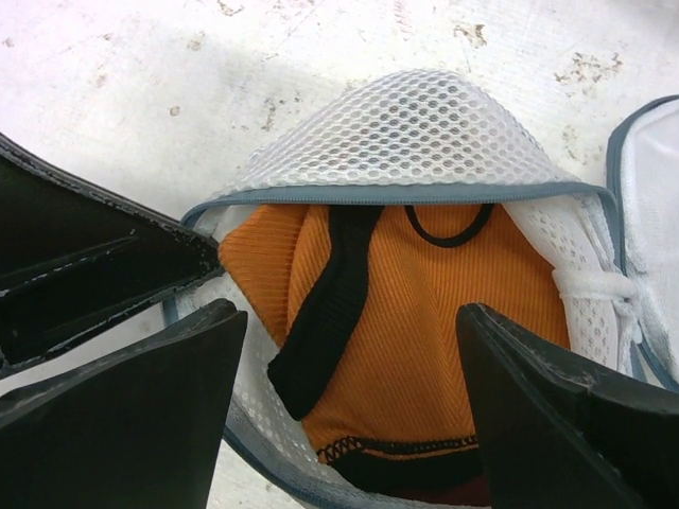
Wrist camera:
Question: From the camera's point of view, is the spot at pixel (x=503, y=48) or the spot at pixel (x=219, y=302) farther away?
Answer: The spot at pixel (x=503, y=48).

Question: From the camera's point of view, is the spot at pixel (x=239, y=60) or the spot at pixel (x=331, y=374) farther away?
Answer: The spot at pixel (x=239, y=60).

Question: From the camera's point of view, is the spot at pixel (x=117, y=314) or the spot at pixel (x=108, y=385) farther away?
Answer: The spot at pixel (x=117, y=314).

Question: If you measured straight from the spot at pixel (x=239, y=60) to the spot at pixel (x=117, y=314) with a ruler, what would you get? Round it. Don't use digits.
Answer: Nineteen centimetres.

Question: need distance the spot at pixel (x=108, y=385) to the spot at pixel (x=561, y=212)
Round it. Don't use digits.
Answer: Fourteen centimetres.

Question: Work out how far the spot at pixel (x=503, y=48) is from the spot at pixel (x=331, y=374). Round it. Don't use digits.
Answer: Twenty-two centimetres.

